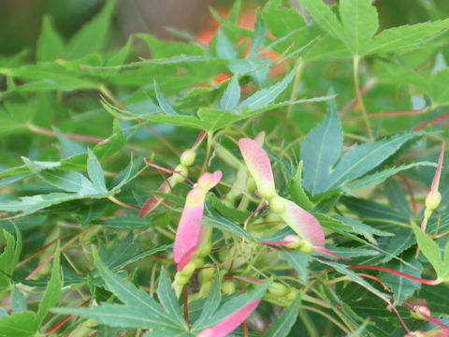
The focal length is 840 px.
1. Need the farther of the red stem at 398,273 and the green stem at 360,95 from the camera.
green stem
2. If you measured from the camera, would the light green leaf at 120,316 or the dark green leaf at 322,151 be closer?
light green leaf
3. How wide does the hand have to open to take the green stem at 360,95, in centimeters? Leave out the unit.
0.1
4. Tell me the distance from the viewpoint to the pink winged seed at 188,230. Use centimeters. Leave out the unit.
17.2
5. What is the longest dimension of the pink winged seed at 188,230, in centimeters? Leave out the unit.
1.7
